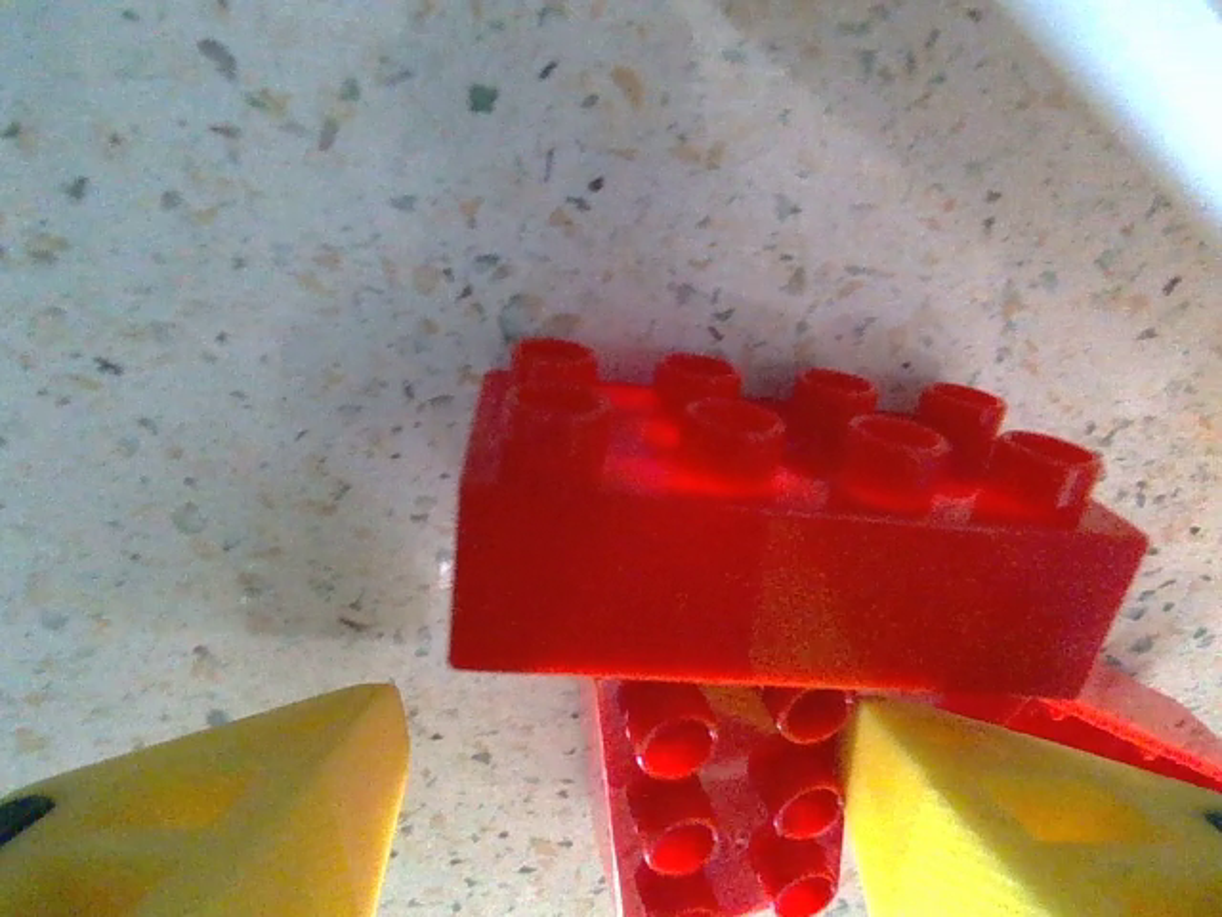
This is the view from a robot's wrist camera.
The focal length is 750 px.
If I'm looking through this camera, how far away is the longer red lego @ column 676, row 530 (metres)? About 0.065 m
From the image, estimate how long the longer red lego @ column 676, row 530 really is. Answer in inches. About 2.5 in
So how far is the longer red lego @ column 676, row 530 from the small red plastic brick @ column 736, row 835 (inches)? About 2.2 in
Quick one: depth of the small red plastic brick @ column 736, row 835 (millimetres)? About 98 mm
